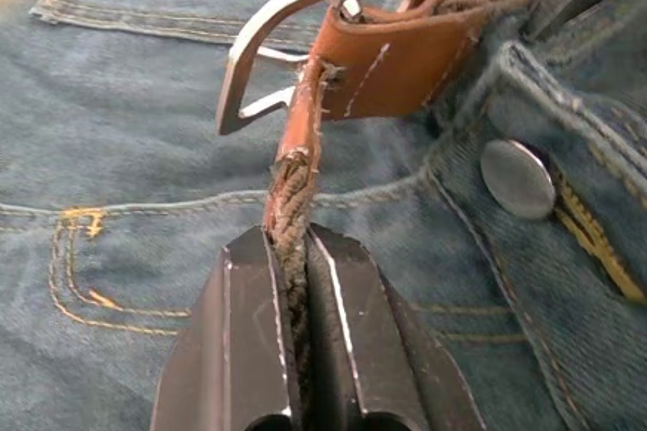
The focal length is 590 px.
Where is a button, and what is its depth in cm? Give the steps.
Position in the image: (517, 179)
Edges: (485, 147), (550, 212)
Size in the image = sqrt((550 - 485)**2 + (212 - 147)**2) = 92 px
Real size ~ 1.9 cm
Distance = focal length * real size / size in the image = 590 * 1.9 / 92 = 12.2 cm
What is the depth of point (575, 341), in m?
0.10
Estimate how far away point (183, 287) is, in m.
0.16
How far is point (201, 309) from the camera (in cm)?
7.4
